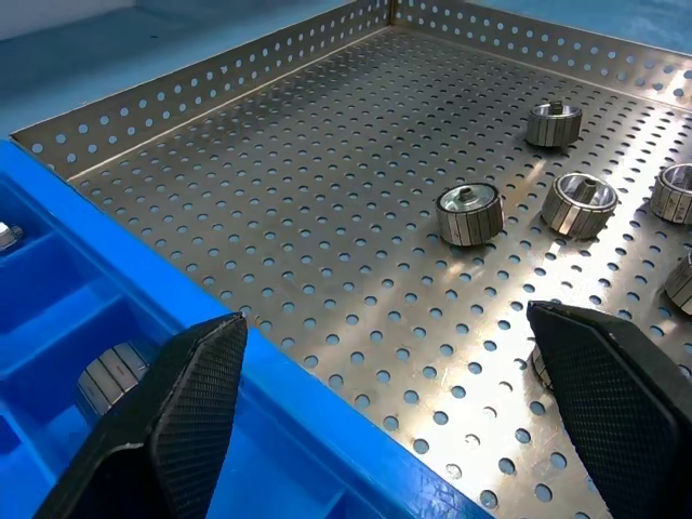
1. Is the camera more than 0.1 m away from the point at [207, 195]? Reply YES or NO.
YES
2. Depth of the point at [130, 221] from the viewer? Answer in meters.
about 0.262 m
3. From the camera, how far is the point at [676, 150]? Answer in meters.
about 0.319 m
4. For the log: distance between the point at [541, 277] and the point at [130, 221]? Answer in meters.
about 0.245 m
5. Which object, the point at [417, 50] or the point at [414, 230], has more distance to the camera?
the point at [417, 50]
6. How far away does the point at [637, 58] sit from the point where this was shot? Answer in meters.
about 0.366 m
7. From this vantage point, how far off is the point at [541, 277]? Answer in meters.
about 0.236 m
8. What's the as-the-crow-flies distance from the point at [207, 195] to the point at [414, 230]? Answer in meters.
about 0.136 m
